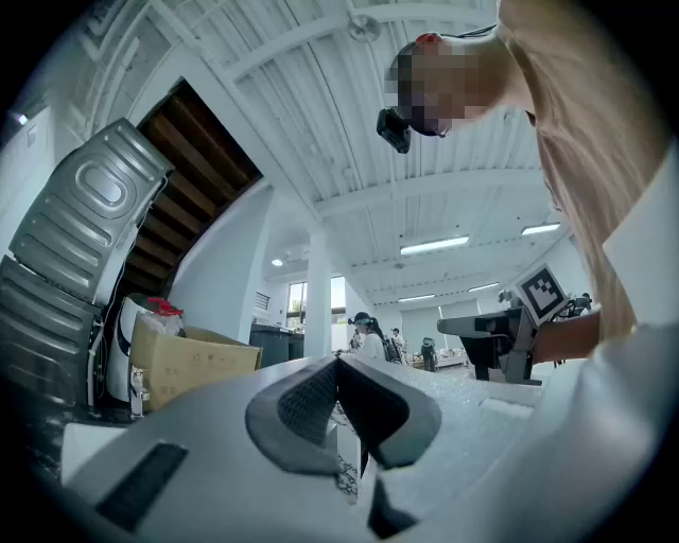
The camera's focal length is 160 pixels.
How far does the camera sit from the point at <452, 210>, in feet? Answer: 7.2
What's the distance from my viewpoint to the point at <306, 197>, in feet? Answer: 5.9
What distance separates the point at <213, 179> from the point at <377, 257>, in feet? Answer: 10.2
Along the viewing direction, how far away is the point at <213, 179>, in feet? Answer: 4.2
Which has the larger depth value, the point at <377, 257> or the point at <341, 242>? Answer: point at <377, 257>
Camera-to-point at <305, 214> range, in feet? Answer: 6.4
